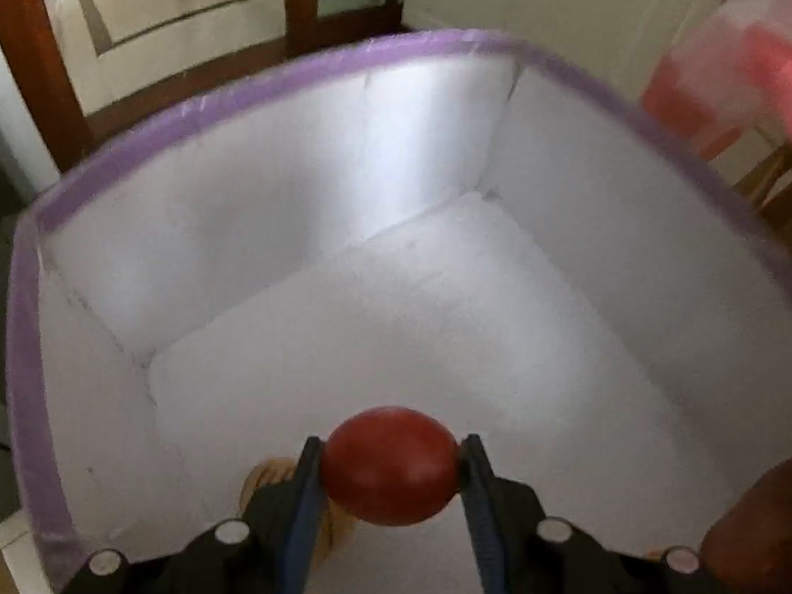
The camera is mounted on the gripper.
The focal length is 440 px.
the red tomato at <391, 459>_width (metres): 0.035
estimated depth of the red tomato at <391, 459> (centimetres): 10.3
